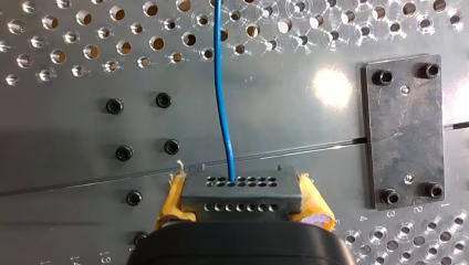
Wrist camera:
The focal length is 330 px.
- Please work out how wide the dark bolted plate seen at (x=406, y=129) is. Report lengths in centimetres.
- 5.1 centimetres
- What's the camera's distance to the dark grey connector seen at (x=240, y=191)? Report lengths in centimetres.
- 11.3 centimetres
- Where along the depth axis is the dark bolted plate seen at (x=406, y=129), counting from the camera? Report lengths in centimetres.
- 22.1 centimetres
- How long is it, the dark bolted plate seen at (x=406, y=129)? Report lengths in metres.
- 0.100 metres
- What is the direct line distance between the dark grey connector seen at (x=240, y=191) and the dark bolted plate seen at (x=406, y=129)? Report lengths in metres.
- 0.156 metres
